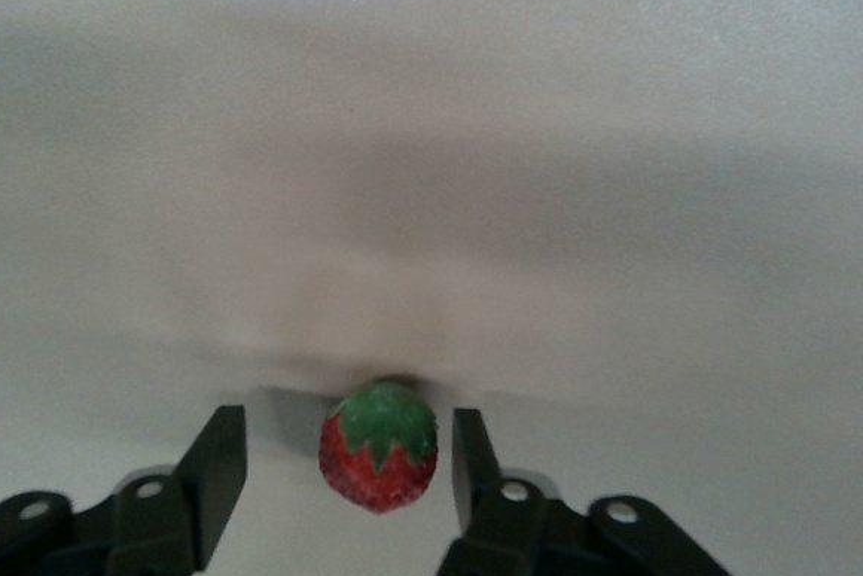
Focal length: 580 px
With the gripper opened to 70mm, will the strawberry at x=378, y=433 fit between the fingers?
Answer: Yes.
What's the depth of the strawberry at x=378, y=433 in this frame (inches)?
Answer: 5.7
